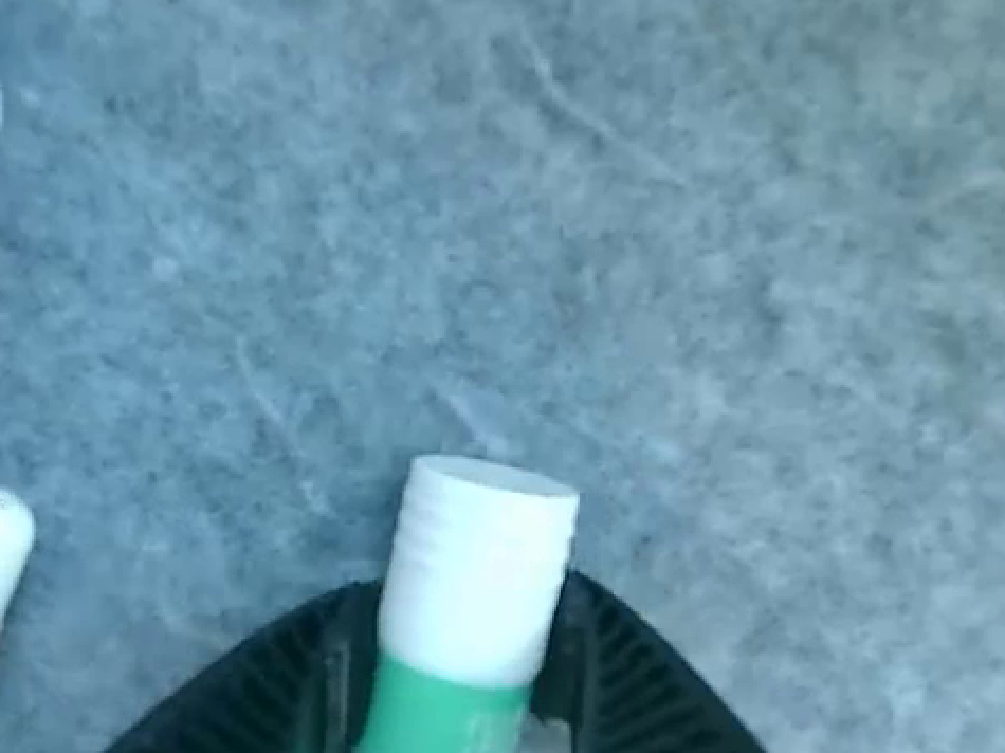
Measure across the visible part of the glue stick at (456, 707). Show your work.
Actual size ≈ 1.7 cm
Endpoints: (373, 690), (520, 720)
Apparent size = sqrt((520 - 373)^2 + (720 - 690)^2) = 150 px
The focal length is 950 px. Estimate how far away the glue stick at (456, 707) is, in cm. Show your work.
Depth = focal length * actual size / apparent size = 950 * 1.7 / 150 = 10.8 cm
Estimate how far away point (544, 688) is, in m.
0.112
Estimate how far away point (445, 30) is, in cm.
11.5
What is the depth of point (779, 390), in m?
0.120
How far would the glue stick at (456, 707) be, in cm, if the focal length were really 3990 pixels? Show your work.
Depth = focal length * actual size / apparent size = 3990 * 1.7 / 150 = 45.2 cm
